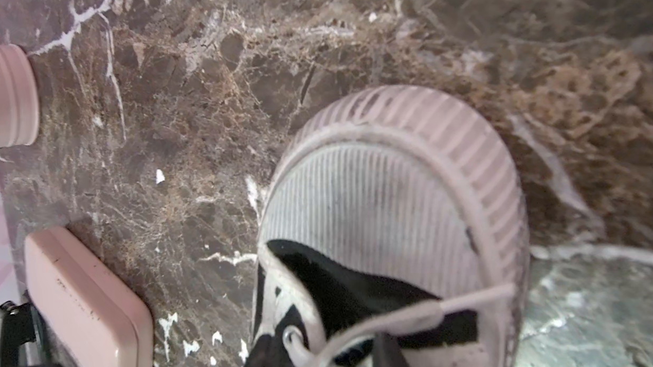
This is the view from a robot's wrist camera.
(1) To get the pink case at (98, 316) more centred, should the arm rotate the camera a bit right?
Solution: no
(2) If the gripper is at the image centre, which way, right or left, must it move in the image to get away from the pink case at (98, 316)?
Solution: right
